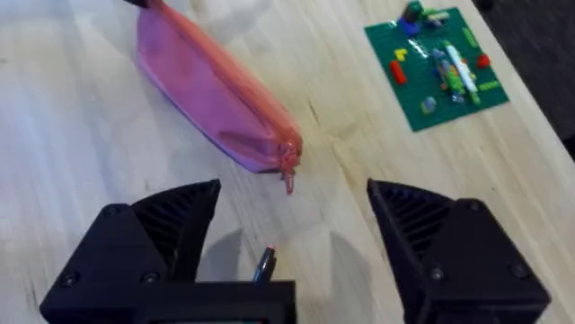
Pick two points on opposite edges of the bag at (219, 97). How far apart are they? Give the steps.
Physical size ≈ 22.7 cm
Edges: (138, 21), (294, 166)
Apparent size = √((294 − 138)² + (166 − 21)²) = 213 px
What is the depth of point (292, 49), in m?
0.431
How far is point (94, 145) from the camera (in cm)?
35.9
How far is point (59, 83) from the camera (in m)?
0.372
